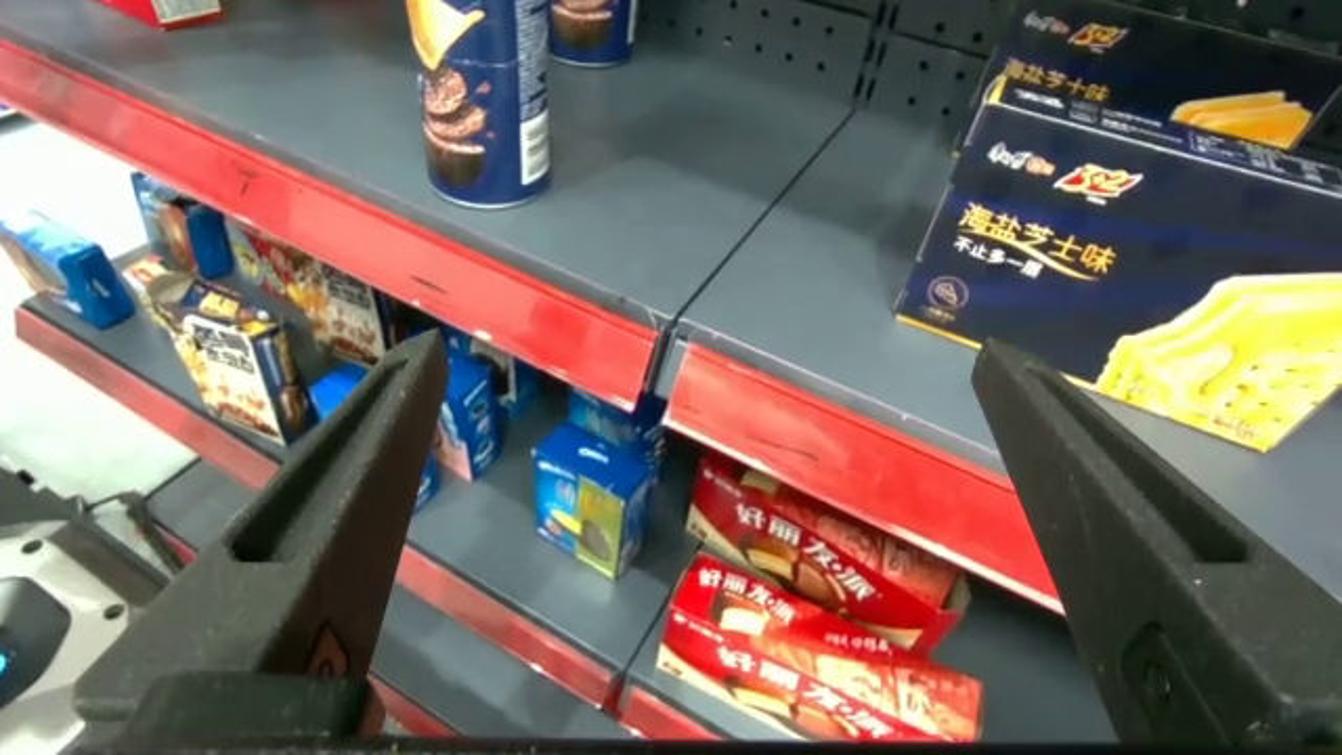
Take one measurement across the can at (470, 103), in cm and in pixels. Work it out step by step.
True span ≈ 5.6 cm
Edges: (421, 104), (545, 102)
Span in pixels = √((545 − 421)² + (104 − 102)²) = 124 px
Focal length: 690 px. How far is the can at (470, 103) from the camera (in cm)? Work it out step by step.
Distance = focal length × true span ÷ span in pixels = 690 × 5.6 ÷ 124 = 31.2 cm
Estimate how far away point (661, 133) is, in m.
0.421
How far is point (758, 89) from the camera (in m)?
0.475
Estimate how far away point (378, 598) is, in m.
0.096
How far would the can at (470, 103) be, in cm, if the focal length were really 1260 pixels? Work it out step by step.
Distance = focal length × true span ÷ span in pixels = 1260 × 5.6 ÷ 124 = 56.9 cm
